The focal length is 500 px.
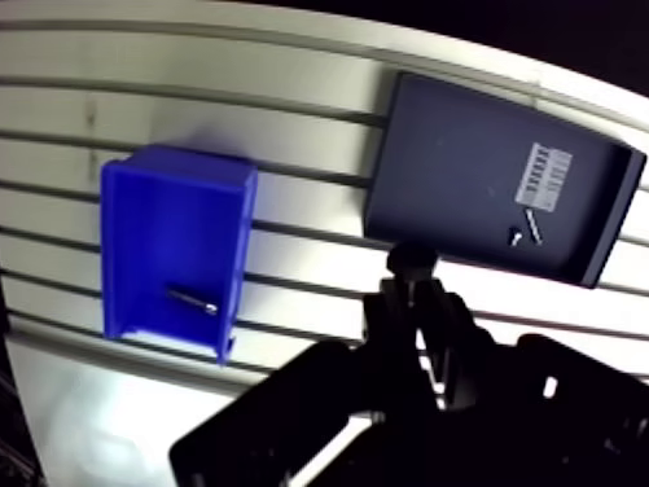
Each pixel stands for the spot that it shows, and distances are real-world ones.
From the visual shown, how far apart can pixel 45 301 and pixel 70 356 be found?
0.064 meters

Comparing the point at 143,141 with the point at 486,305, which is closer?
the point at 143,141

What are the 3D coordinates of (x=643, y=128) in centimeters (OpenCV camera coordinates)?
(27.2, -9.9, 35.3)

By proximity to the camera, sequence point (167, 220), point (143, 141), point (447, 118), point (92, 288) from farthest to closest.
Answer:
point (92, 288)
point (167, 220)
point (143, 141)
point (447, 118)

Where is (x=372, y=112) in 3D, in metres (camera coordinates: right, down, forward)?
(0.036, -0.098, 0.361)

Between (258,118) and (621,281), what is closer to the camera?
(258,118)

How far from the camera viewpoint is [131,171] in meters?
0.314

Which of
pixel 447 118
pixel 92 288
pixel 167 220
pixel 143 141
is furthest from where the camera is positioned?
pixel 92 288

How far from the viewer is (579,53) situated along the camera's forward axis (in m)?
0.994

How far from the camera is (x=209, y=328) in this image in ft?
1.378

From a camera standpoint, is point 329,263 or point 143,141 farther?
point 329,263

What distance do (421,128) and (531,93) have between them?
96 mm

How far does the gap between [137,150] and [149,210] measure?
51 millimetres

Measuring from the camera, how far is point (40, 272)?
0.434 meters

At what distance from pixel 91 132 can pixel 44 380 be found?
29.2cm

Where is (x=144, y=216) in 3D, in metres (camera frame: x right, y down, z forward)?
(-0.147, -0.022, 0.387)

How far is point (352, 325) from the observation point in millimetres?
439

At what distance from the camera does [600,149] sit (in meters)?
0.353

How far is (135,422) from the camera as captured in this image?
493mm

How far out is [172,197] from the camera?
0.393 metres

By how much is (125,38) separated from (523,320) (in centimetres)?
42.0

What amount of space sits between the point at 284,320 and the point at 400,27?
10.44 inches

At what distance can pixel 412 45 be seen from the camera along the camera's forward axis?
0.338 m
